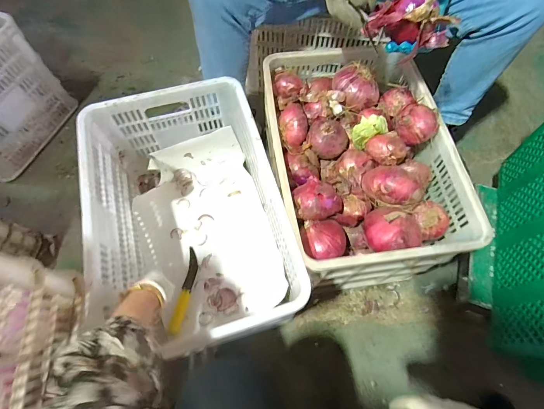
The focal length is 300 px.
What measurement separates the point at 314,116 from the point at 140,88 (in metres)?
0.711

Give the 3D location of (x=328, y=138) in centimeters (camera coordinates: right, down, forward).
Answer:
(11.8, -13.7, 62.9)

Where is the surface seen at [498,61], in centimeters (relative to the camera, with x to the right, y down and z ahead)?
(52.1, -32.9, 69.1)

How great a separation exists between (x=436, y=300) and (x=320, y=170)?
0.459 metres

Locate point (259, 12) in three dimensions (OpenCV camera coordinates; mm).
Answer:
(-29, -428, 670)

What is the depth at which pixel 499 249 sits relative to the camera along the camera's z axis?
0.693 meters

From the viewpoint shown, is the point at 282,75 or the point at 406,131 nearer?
the point at 406,131

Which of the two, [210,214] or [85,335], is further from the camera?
[210,214]

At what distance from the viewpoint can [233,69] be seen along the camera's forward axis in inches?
28.12

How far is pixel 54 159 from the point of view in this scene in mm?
926

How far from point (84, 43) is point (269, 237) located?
1.145 m

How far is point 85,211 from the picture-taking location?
1.754 ft

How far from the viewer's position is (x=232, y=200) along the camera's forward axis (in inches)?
33.47

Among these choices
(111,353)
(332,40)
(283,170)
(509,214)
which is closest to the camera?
(111,353)

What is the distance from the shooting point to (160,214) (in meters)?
0.811

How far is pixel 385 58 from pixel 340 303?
0.657 metres

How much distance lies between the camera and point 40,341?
396mm

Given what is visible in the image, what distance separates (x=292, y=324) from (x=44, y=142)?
3.098 feet

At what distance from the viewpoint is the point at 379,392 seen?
671 millimetres

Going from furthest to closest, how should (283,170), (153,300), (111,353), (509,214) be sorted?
(509,214), (283,170), (153,300), (111,353)

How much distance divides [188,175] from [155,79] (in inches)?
18.48

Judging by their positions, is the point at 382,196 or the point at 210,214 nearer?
the point at 382,196

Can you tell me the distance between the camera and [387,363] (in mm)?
703
